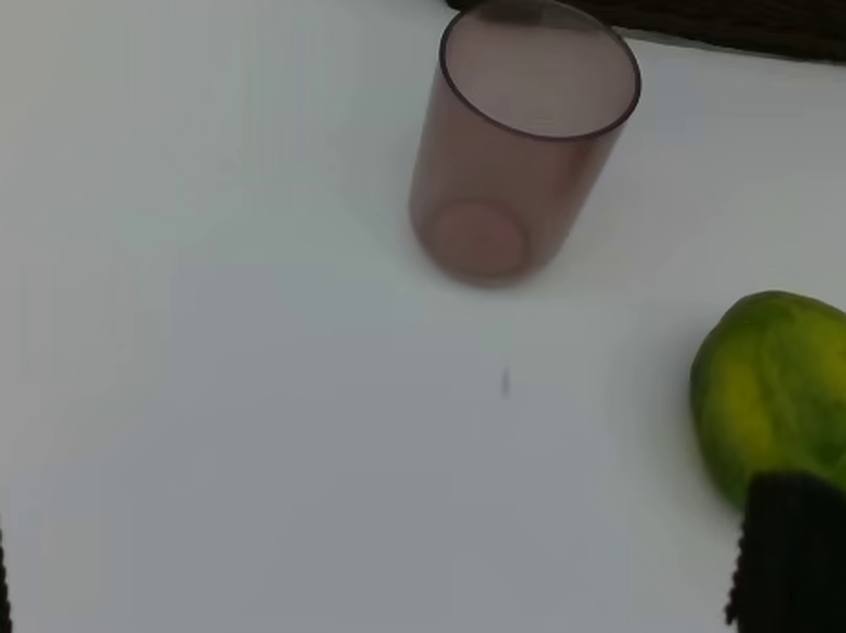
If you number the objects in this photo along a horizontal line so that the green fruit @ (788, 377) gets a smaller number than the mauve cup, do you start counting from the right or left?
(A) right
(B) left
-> A
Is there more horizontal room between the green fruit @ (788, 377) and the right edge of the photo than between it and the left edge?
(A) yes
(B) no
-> B
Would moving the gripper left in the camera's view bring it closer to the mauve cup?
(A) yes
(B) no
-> B
